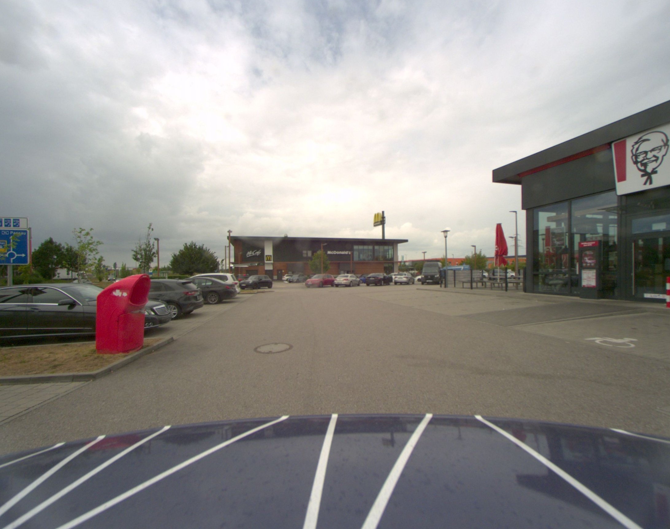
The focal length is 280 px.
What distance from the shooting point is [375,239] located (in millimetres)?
65440

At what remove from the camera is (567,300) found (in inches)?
448

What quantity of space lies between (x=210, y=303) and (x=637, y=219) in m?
17.9

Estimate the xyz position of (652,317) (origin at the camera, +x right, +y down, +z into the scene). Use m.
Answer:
(9.11, 1.53, 7.96)

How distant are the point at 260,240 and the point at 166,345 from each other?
181 feet

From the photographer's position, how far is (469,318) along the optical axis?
872cm

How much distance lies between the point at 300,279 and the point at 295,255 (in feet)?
39.6

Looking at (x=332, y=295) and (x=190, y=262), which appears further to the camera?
(x=190, y=262)

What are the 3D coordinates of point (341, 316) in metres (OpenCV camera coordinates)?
(0.23, 1.87, 9.84)

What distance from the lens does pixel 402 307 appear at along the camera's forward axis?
39.0 ft

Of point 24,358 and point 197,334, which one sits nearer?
point 24,358

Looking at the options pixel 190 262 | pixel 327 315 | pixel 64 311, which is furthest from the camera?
pixel 190 262

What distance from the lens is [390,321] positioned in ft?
28.5

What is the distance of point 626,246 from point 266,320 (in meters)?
12.9

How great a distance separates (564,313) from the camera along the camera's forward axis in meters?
8.62

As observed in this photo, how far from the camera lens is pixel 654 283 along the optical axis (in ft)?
91.9

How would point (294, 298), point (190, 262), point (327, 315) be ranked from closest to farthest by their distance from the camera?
point (327, 315) < point (294, 298) < point (190, 262)

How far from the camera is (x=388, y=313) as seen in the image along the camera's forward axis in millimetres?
10149

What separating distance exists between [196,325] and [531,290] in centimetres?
1456

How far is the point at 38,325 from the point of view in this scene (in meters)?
6.29

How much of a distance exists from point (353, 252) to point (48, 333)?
60.3 m

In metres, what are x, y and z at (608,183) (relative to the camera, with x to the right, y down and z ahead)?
(10.08, -2.96, 10.41)

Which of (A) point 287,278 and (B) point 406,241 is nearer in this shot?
(A) point 287,278
